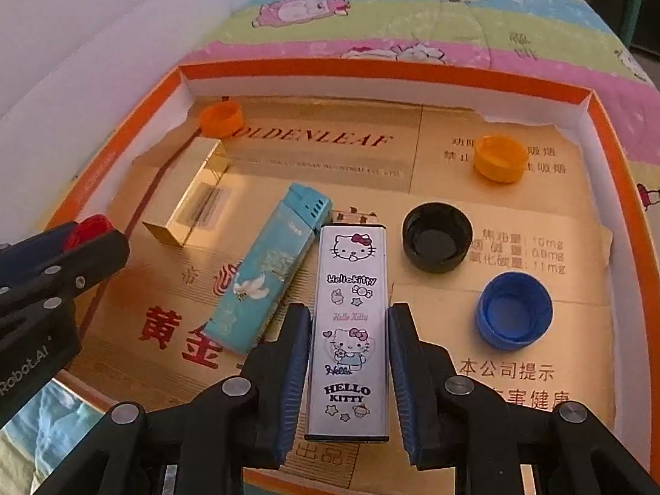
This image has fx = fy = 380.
1. Which way should the wrist camera pan, right or left, to push the black cap at (435, 236) out of the image soonest?
Left.
2. Because of the black cap at (435, 236), which side of the frame is the safe lane, left or right?
Left.
